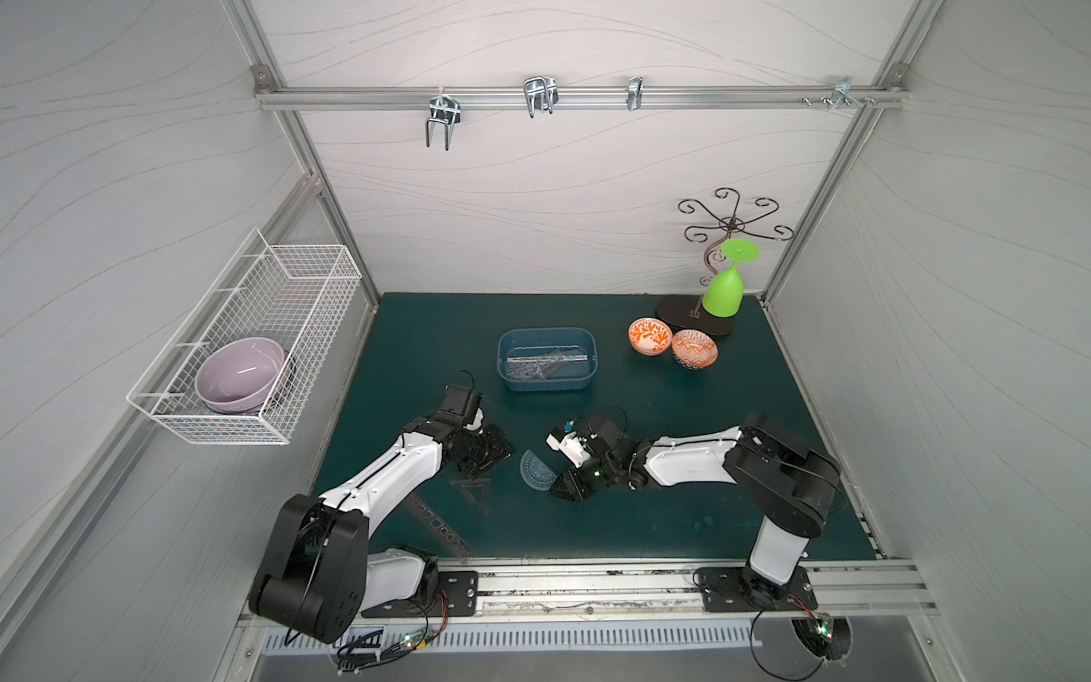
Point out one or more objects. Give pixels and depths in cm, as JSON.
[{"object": "long thin clear ruler", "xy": [540, 358], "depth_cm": 107.6}, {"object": "small clear triangle ruler", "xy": [480, 496], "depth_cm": 86.8}, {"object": "blue plastic storage box", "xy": [529, 358], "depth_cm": 107.8}, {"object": "clear stencil template ruler", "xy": [537, 367], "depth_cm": 106.4}, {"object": "dark straight stencil ruler", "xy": [452, 539], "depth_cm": 81.5}, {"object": "black metal cup stand", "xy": [686, 314], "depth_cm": 117.3}]
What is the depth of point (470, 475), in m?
0.804
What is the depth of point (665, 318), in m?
1.164
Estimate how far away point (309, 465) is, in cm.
95.3
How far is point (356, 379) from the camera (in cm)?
106.0
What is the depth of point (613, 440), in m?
0.737
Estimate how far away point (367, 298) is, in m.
1.228
